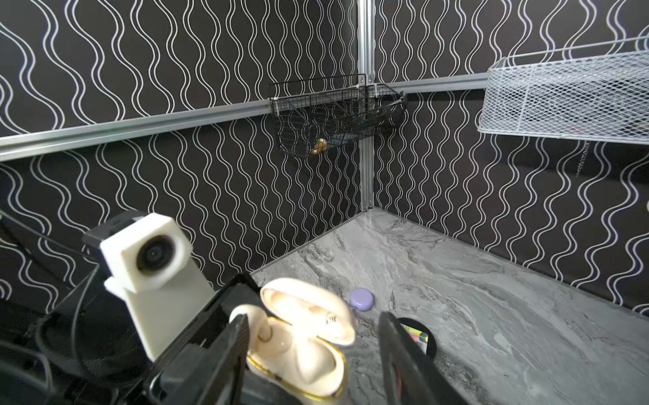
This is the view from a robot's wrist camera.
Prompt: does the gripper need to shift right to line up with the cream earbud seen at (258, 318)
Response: no

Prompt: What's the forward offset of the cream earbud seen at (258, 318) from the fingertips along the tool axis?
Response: 6mm

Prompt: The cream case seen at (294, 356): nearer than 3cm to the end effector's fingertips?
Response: yes

